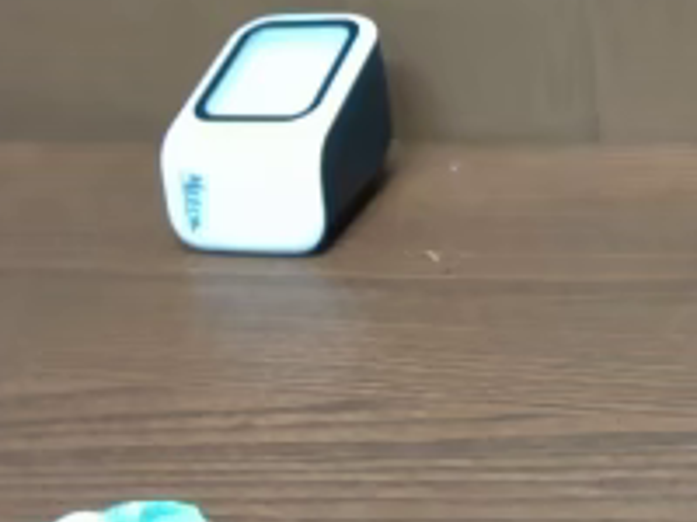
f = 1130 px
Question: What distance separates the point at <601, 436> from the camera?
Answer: Roughly 0.407 metres

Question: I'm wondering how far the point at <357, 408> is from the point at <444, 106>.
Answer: Roughly 0.276 metres

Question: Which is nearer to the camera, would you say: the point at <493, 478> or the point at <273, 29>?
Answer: The point at <493, 478>

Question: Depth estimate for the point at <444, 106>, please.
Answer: Roughly 0.682 metres

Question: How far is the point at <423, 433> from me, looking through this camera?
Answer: Roughly 0.434 metres

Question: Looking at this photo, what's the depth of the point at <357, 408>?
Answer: Roughly 0.458 metres

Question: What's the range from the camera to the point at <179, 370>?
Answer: Roughly 0.511 metres

